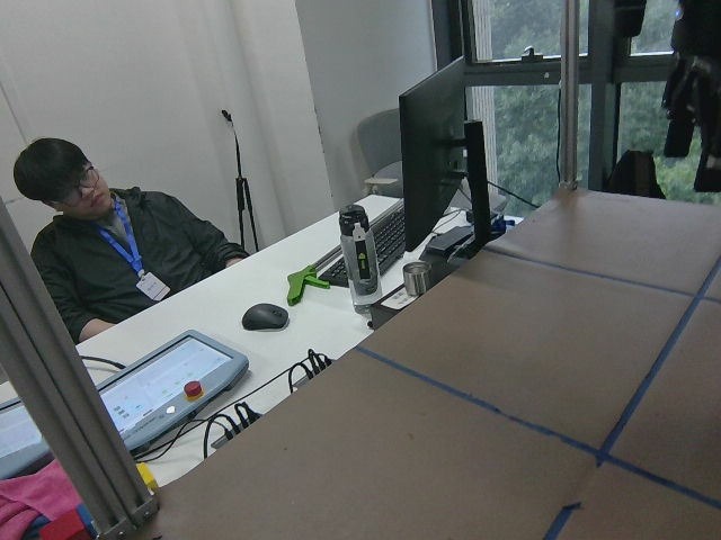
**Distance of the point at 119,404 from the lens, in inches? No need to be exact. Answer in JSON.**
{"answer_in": 37}

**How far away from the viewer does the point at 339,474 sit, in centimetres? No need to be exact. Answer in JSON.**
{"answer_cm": 64}

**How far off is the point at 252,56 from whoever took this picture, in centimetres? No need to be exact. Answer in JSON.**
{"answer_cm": 239}

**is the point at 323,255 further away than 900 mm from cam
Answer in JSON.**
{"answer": true}

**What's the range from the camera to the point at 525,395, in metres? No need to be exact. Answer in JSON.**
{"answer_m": 0.71}

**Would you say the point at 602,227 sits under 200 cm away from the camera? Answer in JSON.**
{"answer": true}

